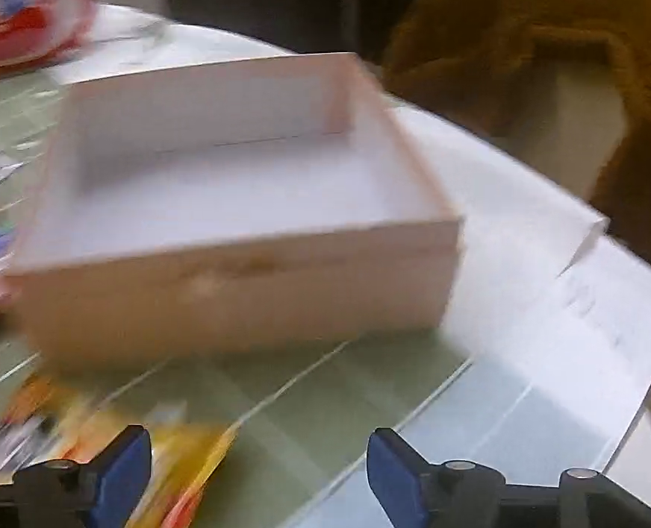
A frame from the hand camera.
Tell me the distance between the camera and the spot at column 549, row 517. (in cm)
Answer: 8.1
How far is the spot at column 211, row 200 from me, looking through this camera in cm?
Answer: 34.5
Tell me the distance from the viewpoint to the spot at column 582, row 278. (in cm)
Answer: 30.7
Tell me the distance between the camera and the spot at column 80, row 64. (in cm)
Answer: 52.4
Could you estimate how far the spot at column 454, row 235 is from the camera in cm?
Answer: 23.6
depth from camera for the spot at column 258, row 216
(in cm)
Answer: 33.6
